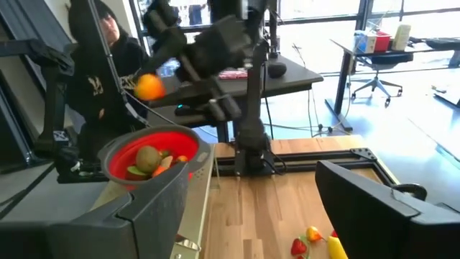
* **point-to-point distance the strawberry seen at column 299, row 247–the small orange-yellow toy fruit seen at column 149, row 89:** 45 centimetres
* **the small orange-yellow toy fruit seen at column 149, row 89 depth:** 26 centimetres
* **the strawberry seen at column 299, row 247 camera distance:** 50 centimetres
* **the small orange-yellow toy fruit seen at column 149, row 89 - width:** 3 centimetres
